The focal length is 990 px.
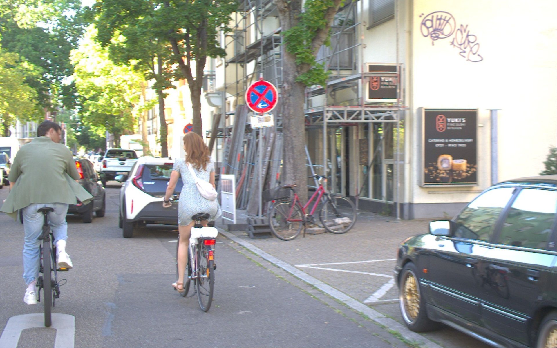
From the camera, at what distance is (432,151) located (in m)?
20.1

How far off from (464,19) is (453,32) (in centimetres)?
36

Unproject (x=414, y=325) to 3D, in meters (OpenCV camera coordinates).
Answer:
(1.21, 1.35, 8.72)

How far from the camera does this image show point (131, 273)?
12.9 meters

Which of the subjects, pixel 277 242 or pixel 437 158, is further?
pixel 437 158

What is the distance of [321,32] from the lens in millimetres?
18863

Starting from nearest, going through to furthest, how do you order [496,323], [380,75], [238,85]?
[496,323], [380,75], [238,85]

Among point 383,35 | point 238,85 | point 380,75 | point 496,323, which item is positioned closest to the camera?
point 496,323

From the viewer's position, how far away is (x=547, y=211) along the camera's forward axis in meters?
6.59

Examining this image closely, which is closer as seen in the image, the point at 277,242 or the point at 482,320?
the point at 482,320

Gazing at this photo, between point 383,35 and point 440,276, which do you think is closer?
point 440,276

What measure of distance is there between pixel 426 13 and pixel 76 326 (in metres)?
13.2

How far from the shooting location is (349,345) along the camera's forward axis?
8.35 metres

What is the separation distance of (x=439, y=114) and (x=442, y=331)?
12.0 meters

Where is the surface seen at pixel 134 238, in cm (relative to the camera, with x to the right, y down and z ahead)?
(-262, 124, 1834)

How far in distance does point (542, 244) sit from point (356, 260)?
813cm

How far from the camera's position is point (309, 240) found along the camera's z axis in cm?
1764

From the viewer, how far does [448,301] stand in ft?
25.7

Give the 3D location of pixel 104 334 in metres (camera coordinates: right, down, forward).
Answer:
(-1.46, 1.39, 8.47)

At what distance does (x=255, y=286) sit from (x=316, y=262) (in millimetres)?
2673

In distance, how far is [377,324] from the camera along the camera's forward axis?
367 inches

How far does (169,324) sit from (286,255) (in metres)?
6.55

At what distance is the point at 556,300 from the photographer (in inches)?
240
